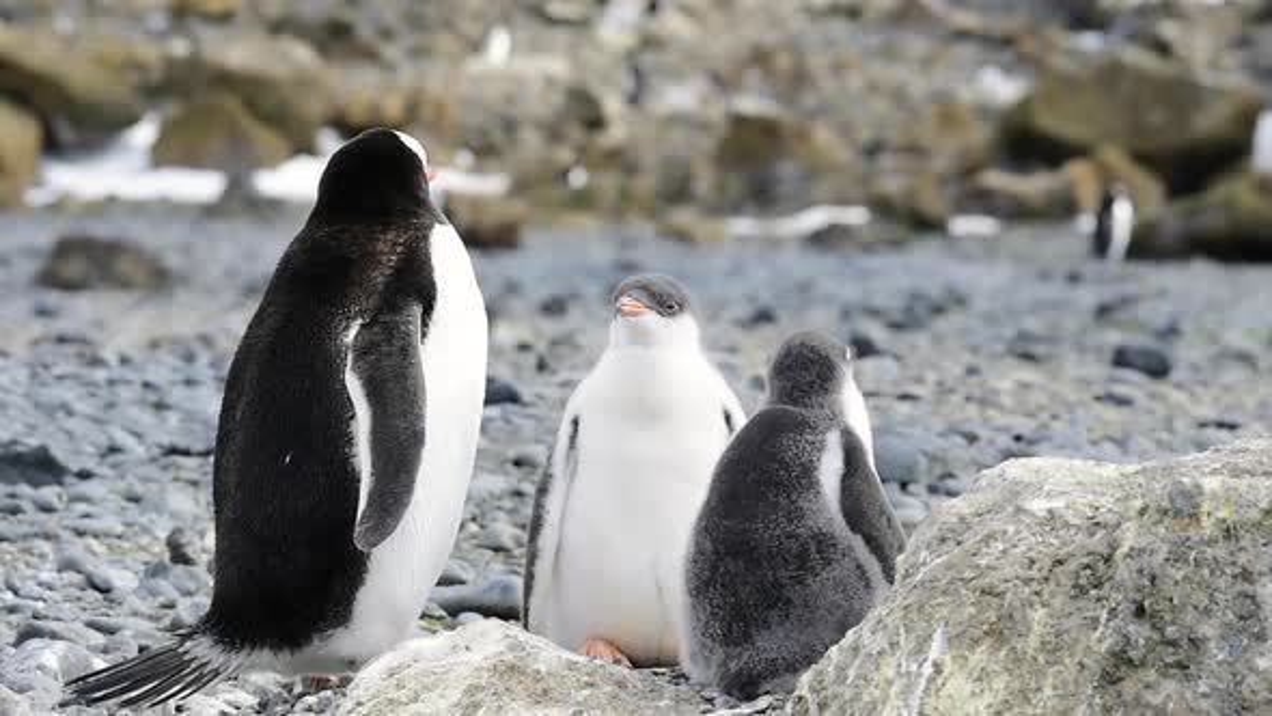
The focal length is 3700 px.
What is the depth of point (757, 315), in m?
19.016
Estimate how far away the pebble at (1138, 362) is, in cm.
1546.1
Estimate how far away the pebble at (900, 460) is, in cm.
1024.2
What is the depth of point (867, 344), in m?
15.574
